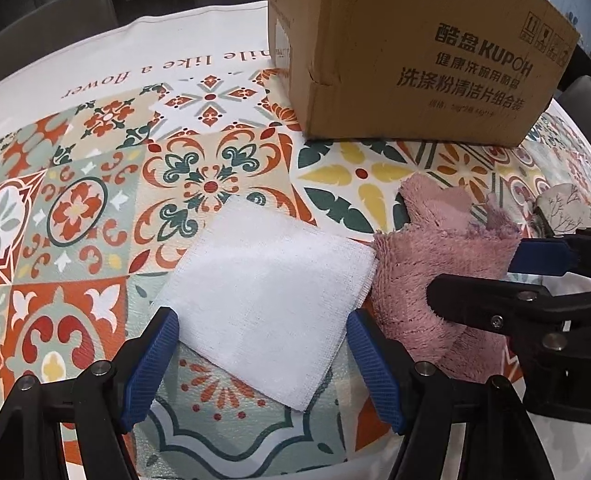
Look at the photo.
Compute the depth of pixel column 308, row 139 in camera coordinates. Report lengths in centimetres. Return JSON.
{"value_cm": 18}
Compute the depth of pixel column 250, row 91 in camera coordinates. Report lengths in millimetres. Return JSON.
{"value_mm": 207}
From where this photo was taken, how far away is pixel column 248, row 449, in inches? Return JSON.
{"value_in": 4}
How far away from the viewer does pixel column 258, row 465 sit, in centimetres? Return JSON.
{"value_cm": 9}
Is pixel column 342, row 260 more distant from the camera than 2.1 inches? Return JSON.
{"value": true}
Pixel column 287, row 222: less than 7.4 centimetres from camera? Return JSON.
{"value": false}
